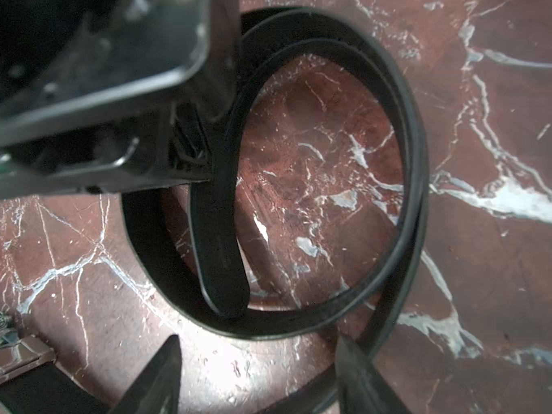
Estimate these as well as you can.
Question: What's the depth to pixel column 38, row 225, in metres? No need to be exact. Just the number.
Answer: 0.20

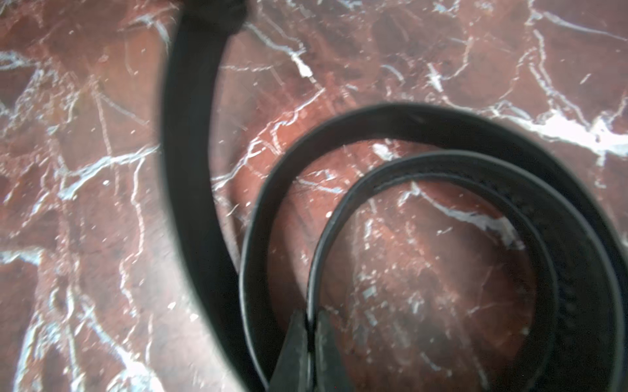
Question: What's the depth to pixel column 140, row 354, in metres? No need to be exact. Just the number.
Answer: 0.12

